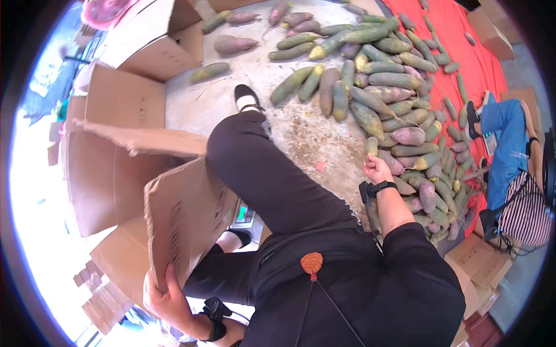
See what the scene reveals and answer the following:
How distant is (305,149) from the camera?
2.314 feet

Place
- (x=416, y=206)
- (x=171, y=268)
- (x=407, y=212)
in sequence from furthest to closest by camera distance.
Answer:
(x=416, y=206) → (x=407, y=212) → (x=171, y=268)

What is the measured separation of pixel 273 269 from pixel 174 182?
241 mm

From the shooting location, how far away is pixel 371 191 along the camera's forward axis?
45.0 centimetres

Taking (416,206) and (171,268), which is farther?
(416,206)

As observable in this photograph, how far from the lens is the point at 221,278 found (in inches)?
16.33

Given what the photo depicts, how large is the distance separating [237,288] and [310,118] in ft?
2.130

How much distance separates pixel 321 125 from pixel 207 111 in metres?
0.500

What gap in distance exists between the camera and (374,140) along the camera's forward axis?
22.88 inches

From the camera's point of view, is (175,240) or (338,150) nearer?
(175,240)

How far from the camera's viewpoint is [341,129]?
0.684 metres

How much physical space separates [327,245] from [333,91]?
535mm

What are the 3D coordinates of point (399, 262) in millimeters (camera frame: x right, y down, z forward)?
(149, 118, 178)

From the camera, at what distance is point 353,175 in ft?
2.332

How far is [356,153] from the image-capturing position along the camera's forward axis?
2.291 ft

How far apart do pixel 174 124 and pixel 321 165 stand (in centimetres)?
71.2

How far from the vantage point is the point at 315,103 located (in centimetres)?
67.0

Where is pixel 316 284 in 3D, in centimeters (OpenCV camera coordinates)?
(4.0, 14.8, 20.3)

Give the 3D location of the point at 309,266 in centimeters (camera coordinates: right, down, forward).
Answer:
(3.5, 14.0, 24.2)

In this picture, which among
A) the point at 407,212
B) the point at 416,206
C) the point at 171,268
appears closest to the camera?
the point at 171,268

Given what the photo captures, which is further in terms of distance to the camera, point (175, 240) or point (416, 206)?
point (416, 206)

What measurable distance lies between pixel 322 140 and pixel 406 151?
0.353 m

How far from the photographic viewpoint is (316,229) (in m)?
0.364
